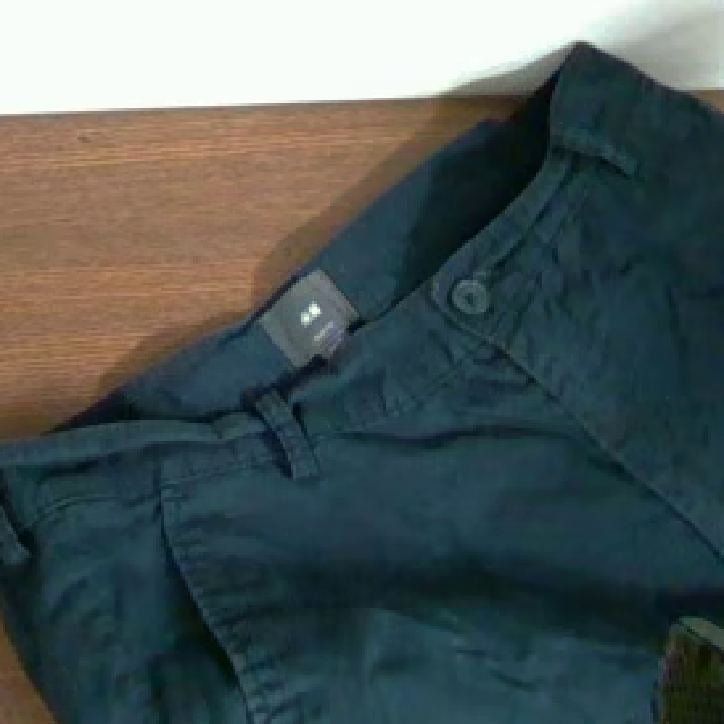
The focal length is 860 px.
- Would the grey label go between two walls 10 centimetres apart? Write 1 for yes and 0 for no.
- 1
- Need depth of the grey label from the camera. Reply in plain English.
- I'd estimate 39.8 centimetres.
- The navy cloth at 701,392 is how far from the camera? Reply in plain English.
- Looks like 40.1 centimetres.
